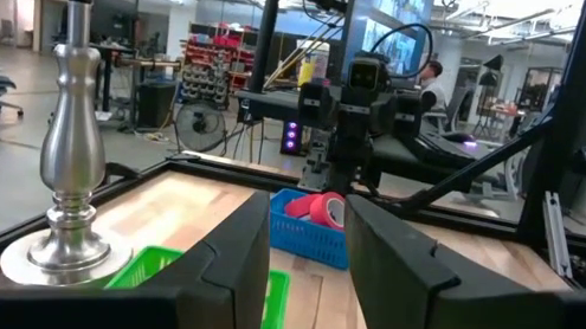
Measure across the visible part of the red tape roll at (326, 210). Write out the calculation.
Real span ≈ 4.4 cm
Edge pixels: (327, 193), (327, 225)
Span in the image = 225 - 193 = 32 px
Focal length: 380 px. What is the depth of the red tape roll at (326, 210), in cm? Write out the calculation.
Distance from the camera = focal length · real span / span in the image = 380 · 4.4 / 32 = 52.3 cm
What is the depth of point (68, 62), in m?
0.33
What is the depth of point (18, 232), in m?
0.43
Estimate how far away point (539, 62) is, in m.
3.81
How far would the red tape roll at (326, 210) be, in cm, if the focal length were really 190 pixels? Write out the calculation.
Distance from the camera = focal length · real span / span in the image = 190 · 4.4 / 32 = 26.1 cm
